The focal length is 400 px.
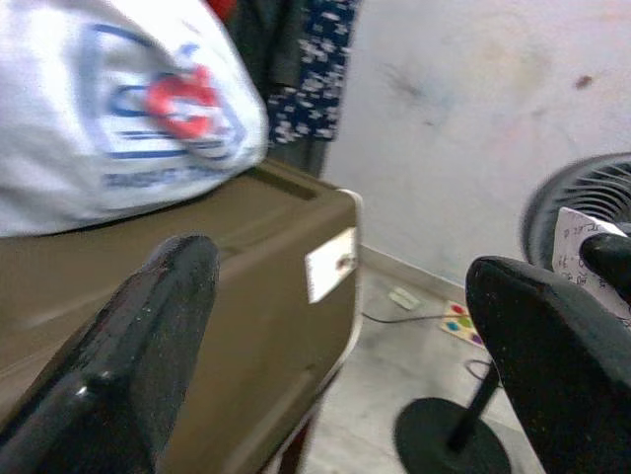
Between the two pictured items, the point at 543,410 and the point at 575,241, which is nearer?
the point at 543,410

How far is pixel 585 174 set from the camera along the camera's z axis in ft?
1.999

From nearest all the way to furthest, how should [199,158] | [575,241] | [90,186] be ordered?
1. [575,241]
2. [90,186]
3. [199,158]

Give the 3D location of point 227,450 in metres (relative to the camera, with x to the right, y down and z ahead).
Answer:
(-0.074, 0.173, 0.324)

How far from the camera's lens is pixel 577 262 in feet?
0.748

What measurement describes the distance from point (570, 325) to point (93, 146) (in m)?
0.314

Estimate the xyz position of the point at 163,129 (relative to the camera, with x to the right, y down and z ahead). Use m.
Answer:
(-0.130, -0.090, 0.334)

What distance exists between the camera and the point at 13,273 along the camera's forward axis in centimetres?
26.3

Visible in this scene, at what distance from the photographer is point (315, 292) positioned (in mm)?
397

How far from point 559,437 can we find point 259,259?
26.5 centimetres

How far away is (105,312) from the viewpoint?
0.066 metres

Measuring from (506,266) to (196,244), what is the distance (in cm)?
7.0

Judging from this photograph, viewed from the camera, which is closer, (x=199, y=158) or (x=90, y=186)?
(x=90, y=186)

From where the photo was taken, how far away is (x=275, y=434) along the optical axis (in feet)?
1.222

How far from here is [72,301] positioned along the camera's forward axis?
0.248m

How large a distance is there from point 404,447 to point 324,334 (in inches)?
27.46

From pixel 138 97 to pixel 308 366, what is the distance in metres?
0.295

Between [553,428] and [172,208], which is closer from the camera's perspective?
[553,428]

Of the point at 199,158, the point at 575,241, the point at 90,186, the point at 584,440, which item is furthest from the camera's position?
the point at 199,158

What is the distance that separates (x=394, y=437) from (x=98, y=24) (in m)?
1.025

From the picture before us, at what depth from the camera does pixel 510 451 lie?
102.1 centimetres

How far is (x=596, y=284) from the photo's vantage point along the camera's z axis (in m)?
0.217

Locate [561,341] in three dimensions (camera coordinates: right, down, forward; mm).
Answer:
(41, 18, 67)
